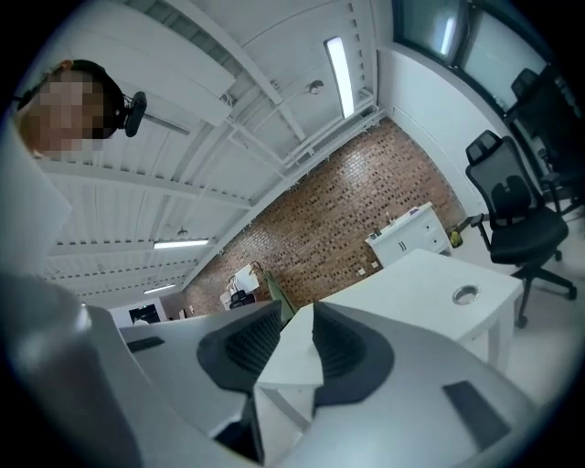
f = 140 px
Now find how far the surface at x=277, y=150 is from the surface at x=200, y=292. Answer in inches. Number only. 195.1
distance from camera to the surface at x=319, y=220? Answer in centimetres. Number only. 238.4
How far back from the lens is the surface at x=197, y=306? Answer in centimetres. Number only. 420.7
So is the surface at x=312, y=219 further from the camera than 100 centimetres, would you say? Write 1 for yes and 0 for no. 1
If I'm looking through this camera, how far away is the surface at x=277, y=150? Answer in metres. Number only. 2.160
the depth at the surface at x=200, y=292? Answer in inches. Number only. 159.0
